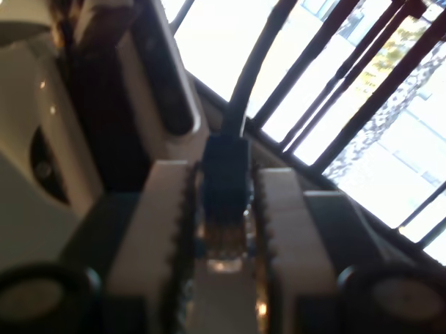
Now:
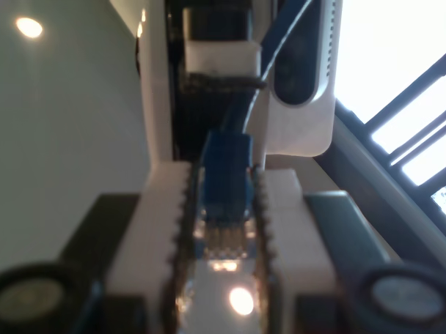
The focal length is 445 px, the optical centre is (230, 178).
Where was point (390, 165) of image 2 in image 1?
[282, 152]
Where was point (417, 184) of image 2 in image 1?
[309, 165]
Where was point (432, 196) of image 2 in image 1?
[323, 173]
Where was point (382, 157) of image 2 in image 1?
[274, 146]
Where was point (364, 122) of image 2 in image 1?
[252, 117]
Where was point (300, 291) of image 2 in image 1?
on the gripper
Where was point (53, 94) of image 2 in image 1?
out of view
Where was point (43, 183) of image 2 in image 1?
out of view
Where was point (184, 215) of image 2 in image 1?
on the gripper
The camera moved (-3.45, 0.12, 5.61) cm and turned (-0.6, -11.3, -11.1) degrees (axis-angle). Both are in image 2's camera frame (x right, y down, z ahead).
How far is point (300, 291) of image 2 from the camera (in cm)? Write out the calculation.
Match in image 1: it moves with the camera, so can't triangulate
Depth ≈ 7.3 cm
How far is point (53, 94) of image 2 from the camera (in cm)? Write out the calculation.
Match in image 1: out of view, so can't triangulate
Depth ≈ 249.0 cm
